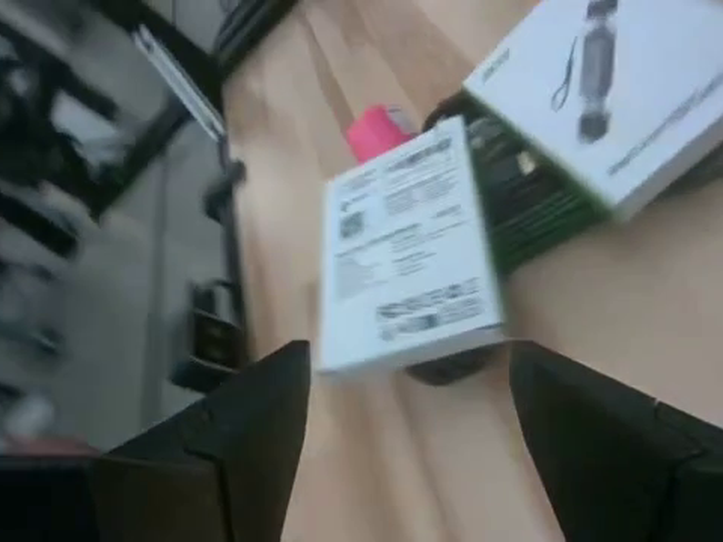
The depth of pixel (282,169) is 0.435m.
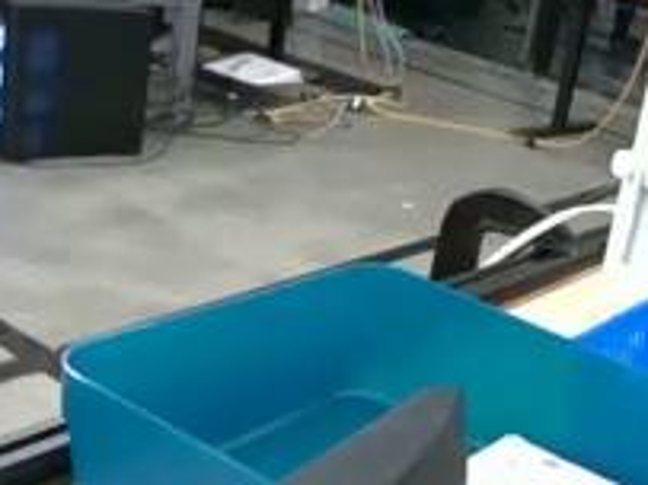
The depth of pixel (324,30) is 4.998m.
